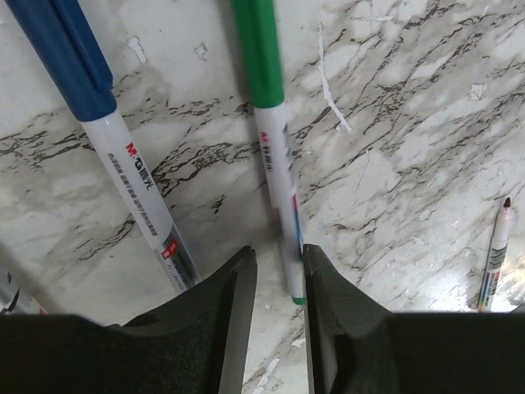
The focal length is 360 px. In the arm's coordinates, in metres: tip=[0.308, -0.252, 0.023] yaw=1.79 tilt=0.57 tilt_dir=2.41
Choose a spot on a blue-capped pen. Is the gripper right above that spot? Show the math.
Blue-capped pen: at (47, 11)
Where the gripper would land: (273, 246)
Offset right in the picture ≈ -0.055 m
Offset up in the picture ≈ 0.090 m
Picture right, in the arm's axes = (cos(yaw), sin(yaw)) = (cos(1.79), sin(1.79)) = (-0.217, 0.976)
Picture up, in the arm's axes = (-sin(yaw), cos(yaw)) = (-0.976, -0.217)
Move = offset right × picture right + offset up × picture up = -0.055 × (-0.217, 0.976) + 0.090 × (-0.976, -0.217) = (-0.076, -0.073) m
Goal = tip + move = (0.308, -0.252) + (-0.076, -0.073) = (0.232, -0.325) m
Length of the move = √((-0.076)² + (-0.073)²) = 0.105 m
Lined up (within 0.02 m)? 0.105 ≥ 0.02, so no
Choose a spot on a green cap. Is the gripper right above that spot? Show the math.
Green cap: at (252, 4)
Where the gripper would land: (273, 246)
Offset right in the picture ≈ -0.008 m
Offset up in the picture ≈ 0.090 m
Picture right, in the arm's axes = (cos(yaw), sin(yaw)) = (cos(1.79), sin(1.79)) = (-0.217, 0.976)
Picture up, in the arm's axes = (-sin(yaw), cos(yaw)) = (-0.976, -0.217)
Move = offset right × picture right + offset up × picture up = -0.008 × (-0.217, 0.976) + 0.090 × (-0.976, -0.217) = (-0.086, -0.027) m
Goal = tip + move = (0.308, -0.252) + (-0.086, -0.027) = (0.222, -0.279) m
Length of the move = √((-0.086)² + (-0.027)²) = 0.090 m
Lined up (within 0.02 m)? 0.090 ≥ 0.02, so no
